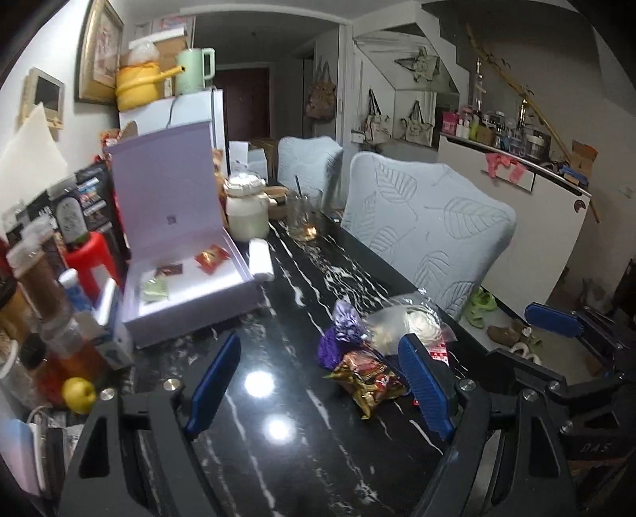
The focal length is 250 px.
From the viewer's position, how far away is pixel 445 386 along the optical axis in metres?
0.068

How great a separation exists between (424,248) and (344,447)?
0.407 m

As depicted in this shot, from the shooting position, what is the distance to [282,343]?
330mm

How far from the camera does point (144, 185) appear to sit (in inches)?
14.94

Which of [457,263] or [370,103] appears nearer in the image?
[457,263]

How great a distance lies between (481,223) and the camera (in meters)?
0.364

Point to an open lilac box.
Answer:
(187,294)

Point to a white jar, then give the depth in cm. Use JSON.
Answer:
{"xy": [245, 211], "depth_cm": 49.5}

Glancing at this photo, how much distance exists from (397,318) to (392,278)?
0.482ft

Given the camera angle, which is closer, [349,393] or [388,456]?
[388,456]

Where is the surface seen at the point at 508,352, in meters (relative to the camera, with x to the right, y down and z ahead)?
(0.102, 0.044, 0.094)

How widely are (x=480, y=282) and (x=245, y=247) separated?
0.496 metres

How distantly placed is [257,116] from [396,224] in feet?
12.250

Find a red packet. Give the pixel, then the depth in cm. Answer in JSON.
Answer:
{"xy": [212, 259], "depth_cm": 45.2}

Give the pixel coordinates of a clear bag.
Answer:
(406, 322)

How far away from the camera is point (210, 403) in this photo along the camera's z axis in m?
0.073

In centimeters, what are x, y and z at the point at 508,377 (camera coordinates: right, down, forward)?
(10.0, 5.6, 8.8)

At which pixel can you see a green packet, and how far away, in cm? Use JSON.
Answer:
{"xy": [156, 289], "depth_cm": 38.4}

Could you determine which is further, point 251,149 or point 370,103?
point 370,103

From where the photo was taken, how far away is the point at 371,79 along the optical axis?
1.678 meters

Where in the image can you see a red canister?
(90, 259)

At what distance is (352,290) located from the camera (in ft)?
1.404

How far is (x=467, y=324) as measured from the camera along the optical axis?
4.192ft
